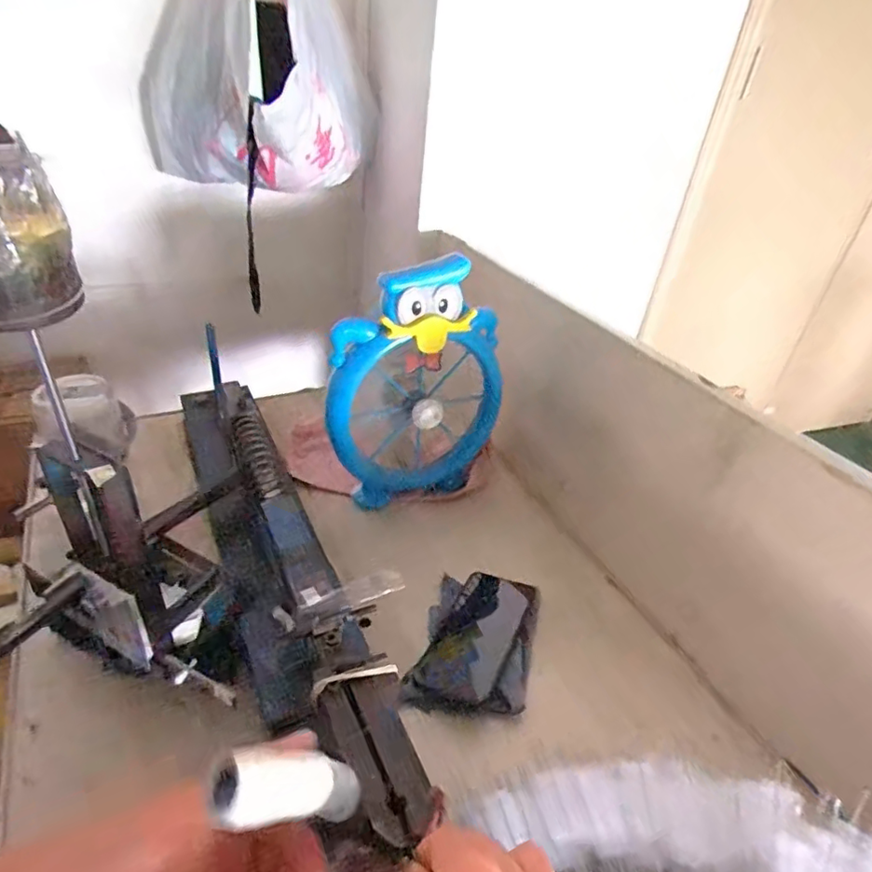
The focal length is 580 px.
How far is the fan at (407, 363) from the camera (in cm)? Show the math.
Edge pixels: (414, 265), (412, 493)
Actual span ≈ 28.4 cm
Span in the image = √((414 − 412)² + (493 − 265)²) = 228 px
Depth = focal length × actual span / span in the image = 580 × 28.4 / 228 = 72.2 cm
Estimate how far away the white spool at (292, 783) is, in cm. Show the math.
Edge pixels: (208, 794), (358, 780)
Actual span ≈ 7.0 cm
Span in the image = √((358 − 208)² + (794 − 780)²) = 151 px
Depth = focal length × actual span / span in the image = 580 × 7.0 / 151 = 26.9 cm
